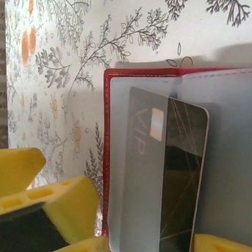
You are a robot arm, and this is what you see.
Wrist-cam up/down from the tool axis toward the credit card at x=182, y=198 = up
the credit card at x=182, y=198 left or right of hand = right
remaining stroke from fingertips to the credit card at x=182, y=198 (metres) = 0.012
